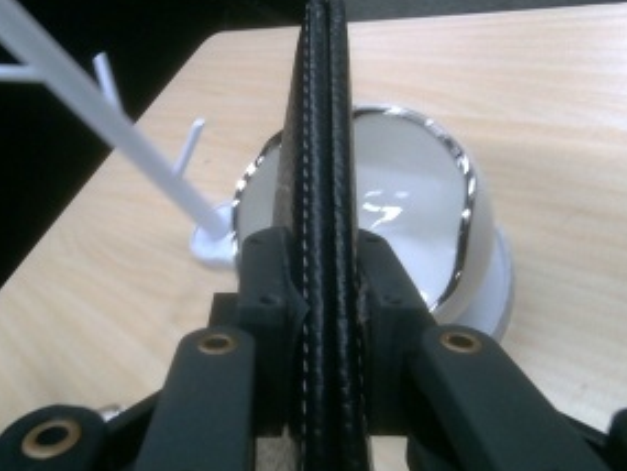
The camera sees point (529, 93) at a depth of 36.4 cm.
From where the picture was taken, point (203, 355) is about 6.6 cm away.
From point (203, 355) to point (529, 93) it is 36.4 cm.
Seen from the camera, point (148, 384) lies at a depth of 35.6 cm.
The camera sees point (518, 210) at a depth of 31.5 cm.
